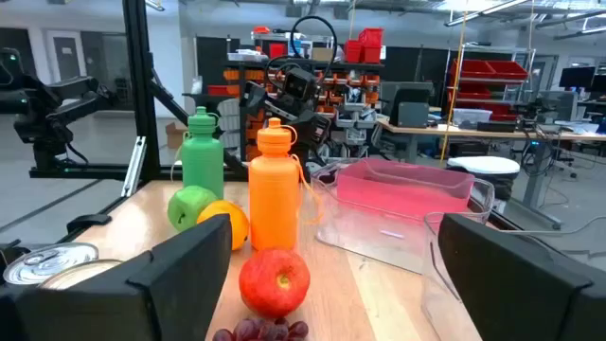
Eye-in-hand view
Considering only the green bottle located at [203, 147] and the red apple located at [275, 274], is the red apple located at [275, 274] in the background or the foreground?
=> The foreground.
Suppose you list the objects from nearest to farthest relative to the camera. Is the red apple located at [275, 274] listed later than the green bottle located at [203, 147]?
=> No.
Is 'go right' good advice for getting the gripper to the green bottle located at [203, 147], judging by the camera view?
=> No.
